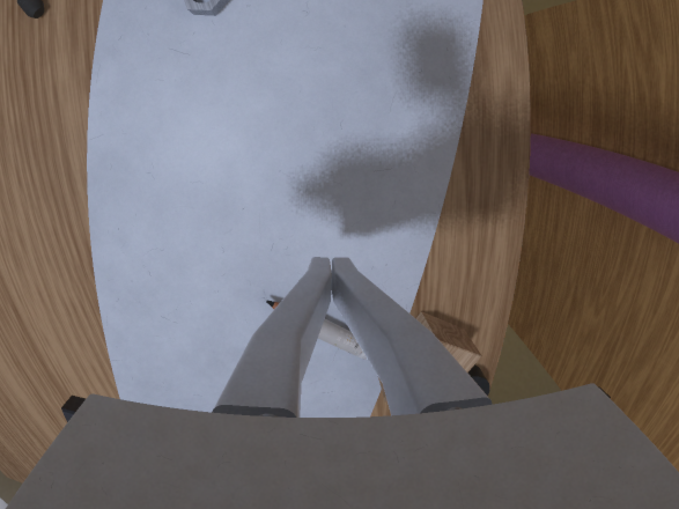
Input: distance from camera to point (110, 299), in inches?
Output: 9.2 in
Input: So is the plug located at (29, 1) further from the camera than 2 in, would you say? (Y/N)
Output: Y
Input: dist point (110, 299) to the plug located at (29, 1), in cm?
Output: 24.5 cm
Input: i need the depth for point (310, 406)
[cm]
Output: 30.0 cm
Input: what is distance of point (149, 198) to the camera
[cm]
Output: 20.7 cm
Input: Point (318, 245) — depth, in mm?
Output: 236 mm
